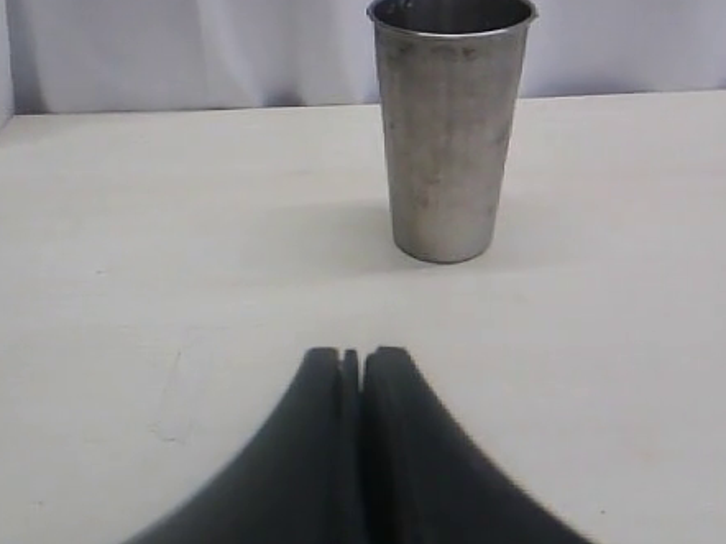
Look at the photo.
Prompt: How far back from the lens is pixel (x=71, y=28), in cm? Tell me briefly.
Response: Pixel (x=71, y=28) appears at a camera distance of 64.6 cm.

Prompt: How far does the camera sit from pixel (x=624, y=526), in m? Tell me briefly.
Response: The distance from the camera to pixel (x=624, y=526) is 0.328 m.

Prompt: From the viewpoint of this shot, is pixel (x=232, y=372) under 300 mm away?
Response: Nope.

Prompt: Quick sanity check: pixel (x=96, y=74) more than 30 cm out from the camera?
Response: Yep.

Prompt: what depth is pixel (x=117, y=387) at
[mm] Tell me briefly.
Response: The estimated depth of pixel (x=117, y=387) from the camera is 403 mm.

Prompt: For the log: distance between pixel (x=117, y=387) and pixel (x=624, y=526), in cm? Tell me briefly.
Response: The vector from pixel (x=117, y=387) to pixel (x=624, y=526) has a length of 24.1 cm.

